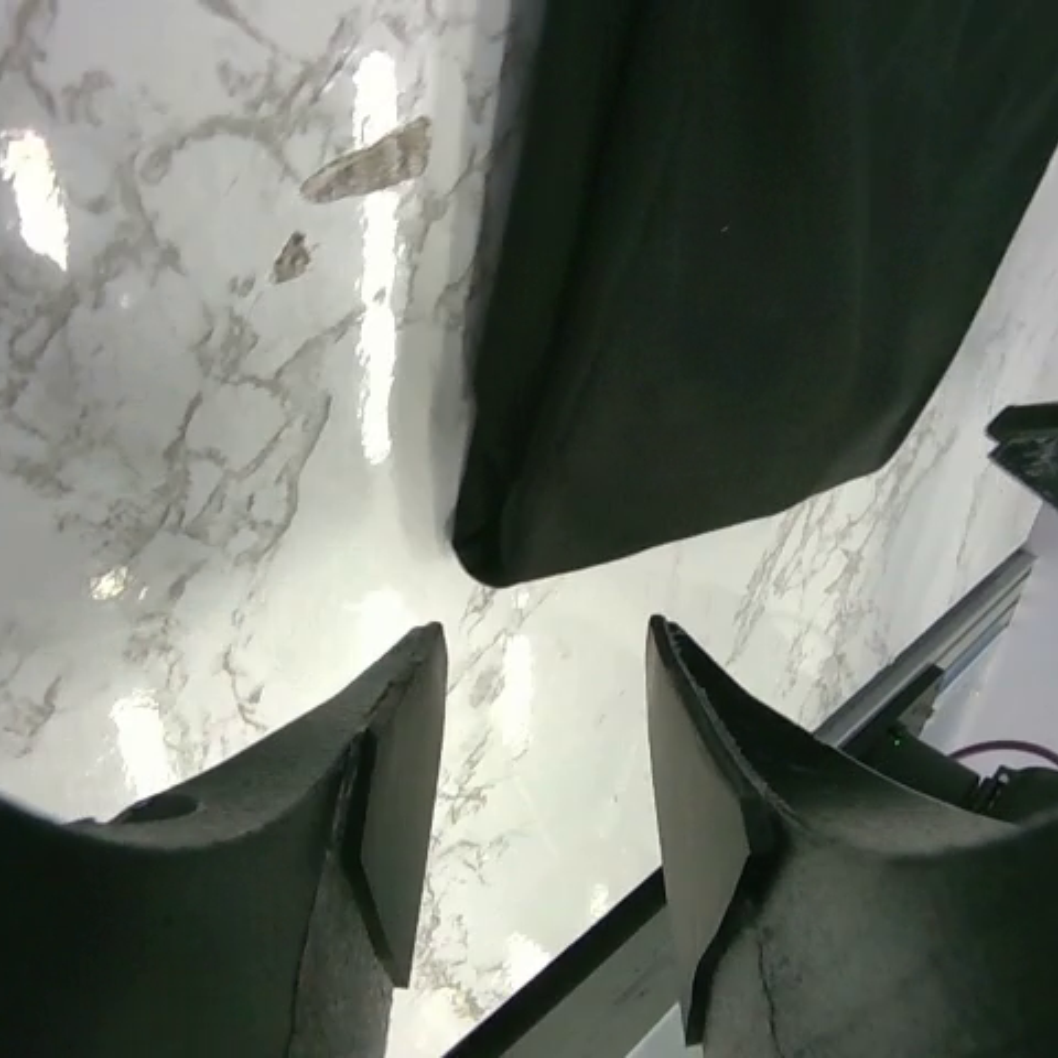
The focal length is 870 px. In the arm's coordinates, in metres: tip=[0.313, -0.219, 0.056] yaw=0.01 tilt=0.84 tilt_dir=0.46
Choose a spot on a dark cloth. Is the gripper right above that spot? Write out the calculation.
Dark cloth: at (770, 192)
Going straight down, the gripper lands at: (377, 538)
Offset right in the picture ≈ 0.100 m
Offset up in the picture ≈ 0.057 m
Picture right, in the arm's axes = (cos(yaw), sin(yaw)) = (cos(0.01), sin(0.01)) = (1.000, 0.010)
Picture up, in the arm's axes = (-sin(yaw), cos(yaw)) = (-0.010, 1.000)
Move = offset right × picture right + offset up × picture up = 0.100 × (1.000, 0.010) + 0.057 × (-0.010, 1.000) = (0.099, 0.058) m
Target = tip + move = (0.313, -0.219) + (0.099, 0.058) = (0.412, -0.161) m
Length of the move = √(0.099² + 0.058²) = 0.115 m
Lined up (within 0.02 m)? 0.115 ≥ 0.02, so no
